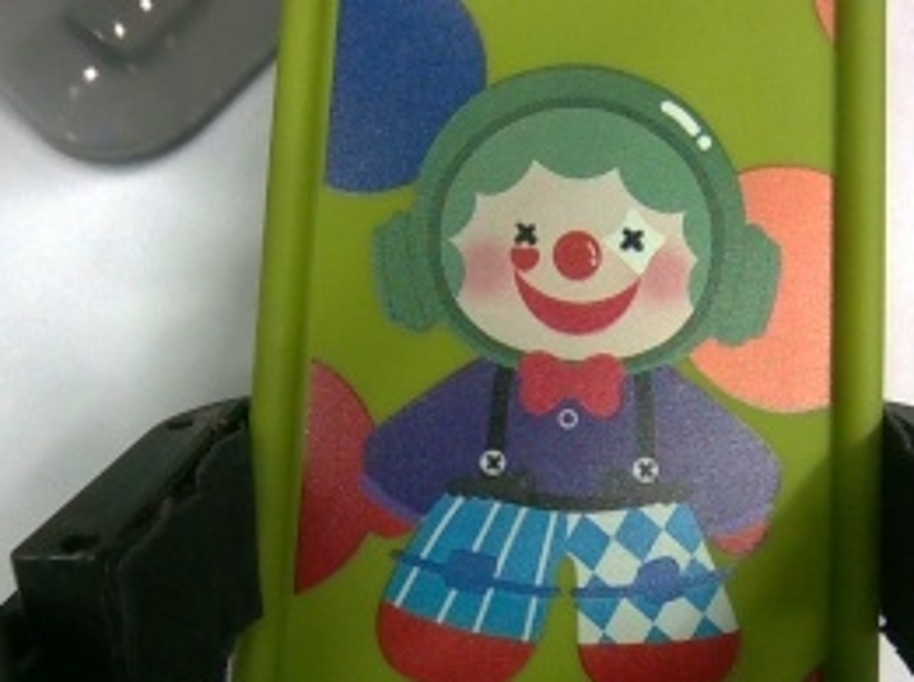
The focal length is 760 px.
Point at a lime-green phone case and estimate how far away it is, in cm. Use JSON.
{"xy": [558, 655], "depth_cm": 8.2}
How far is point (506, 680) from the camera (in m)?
0.08
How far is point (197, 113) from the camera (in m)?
0.14
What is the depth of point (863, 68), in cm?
8.4
